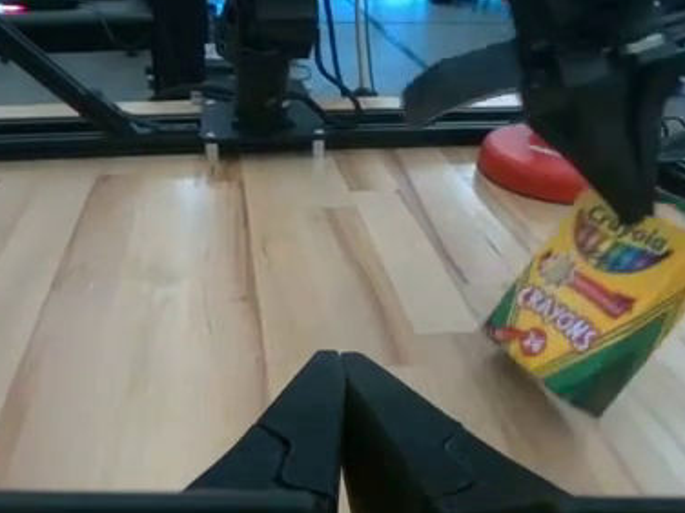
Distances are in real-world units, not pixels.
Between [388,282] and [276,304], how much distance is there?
0.269ft

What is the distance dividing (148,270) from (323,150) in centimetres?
27.2

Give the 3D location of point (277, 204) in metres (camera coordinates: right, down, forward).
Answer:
(-0.057, -0.044, 0.506)

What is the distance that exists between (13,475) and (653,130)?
0.338m

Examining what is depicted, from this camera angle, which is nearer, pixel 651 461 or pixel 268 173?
pixel 651 461

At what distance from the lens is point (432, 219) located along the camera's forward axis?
498 mm

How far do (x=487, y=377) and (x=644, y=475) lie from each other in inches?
3.42

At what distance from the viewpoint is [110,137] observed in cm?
57.4

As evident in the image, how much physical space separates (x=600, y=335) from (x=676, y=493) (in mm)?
80

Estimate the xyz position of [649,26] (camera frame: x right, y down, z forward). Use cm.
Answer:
(13.9, -10.5, 28.2)

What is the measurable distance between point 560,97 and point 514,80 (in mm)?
28

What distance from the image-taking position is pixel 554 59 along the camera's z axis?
0.273m

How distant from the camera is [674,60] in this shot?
0.917 ft

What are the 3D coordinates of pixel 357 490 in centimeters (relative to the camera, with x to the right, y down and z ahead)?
(0.2, 3.4, 8.6)

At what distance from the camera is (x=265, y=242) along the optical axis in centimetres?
45.0

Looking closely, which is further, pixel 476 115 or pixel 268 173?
pixel 476 115

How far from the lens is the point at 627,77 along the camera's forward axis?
0.929 ft

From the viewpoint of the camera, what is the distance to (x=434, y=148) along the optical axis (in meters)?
0.641

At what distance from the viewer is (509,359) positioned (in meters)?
0.350

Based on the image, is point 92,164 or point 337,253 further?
point 92,164

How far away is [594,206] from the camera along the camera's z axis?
318 mm

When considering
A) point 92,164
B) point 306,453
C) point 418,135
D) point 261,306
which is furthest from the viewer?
point 418,135

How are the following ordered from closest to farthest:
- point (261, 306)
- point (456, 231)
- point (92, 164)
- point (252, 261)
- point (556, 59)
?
point (556, 59) < point (261, 306) < point (252, 261) < point (456, 231) < point (92, 164)
